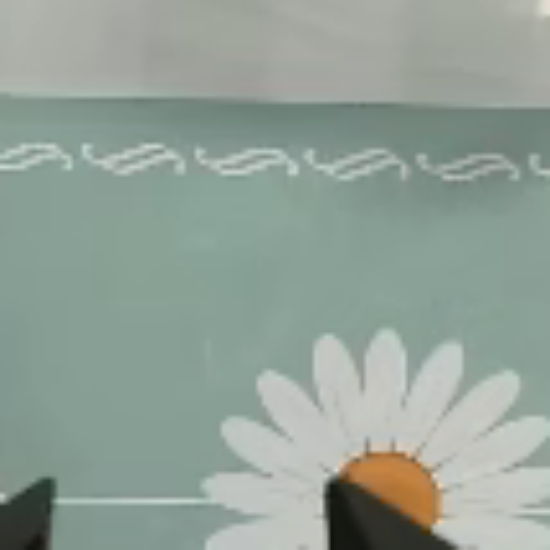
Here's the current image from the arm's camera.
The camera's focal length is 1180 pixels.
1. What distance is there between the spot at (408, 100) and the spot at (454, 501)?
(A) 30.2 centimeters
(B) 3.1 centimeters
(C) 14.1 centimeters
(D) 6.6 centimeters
C
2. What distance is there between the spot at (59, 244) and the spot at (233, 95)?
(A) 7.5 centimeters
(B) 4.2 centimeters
A
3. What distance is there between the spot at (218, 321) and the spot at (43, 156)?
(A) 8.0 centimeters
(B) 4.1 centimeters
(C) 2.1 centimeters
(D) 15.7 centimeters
A
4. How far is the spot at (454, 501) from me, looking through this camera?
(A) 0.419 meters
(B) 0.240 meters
A
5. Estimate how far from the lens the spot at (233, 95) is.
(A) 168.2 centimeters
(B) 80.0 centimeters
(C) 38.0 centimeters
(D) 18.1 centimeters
C
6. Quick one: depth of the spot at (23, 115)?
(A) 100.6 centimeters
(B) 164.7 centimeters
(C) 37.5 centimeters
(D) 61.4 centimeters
C
